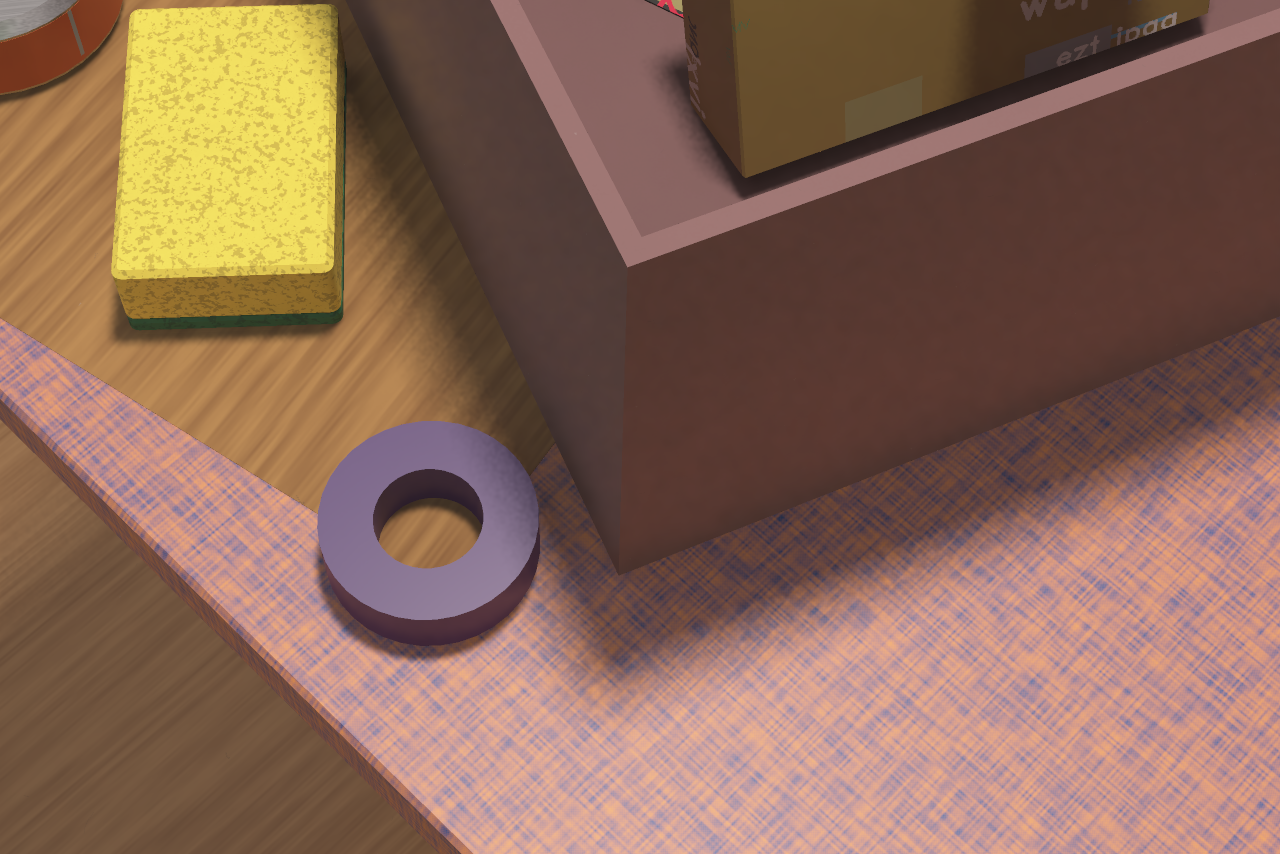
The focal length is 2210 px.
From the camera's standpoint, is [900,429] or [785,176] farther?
[785,176]

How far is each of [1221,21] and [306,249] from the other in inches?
12.68

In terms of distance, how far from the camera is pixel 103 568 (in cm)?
157.7

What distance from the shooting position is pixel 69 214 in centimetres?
71.1

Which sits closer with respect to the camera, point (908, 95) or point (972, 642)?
point (972, 642)

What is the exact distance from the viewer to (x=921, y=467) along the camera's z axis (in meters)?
0.67

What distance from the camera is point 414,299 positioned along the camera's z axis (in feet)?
2.29

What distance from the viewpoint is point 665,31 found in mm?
747

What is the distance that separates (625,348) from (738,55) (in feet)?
0.54

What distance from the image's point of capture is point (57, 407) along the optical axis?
26.68 inches

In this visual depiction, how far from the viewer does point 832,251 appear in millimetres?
540

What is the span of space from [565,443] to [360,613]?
0.08m

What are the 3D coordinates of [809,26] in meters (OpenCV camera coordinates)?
(0.052, -0.122, 0.673)

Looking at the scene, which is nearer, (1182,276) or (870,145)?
(1182,276)

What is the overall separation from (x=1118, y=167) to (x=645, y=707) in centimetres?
20.2

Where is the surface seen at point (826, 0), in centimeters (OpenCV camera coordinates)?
(5.6, -12.9, 66.9)

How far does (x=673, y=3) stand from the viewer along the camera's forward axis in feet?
2.46
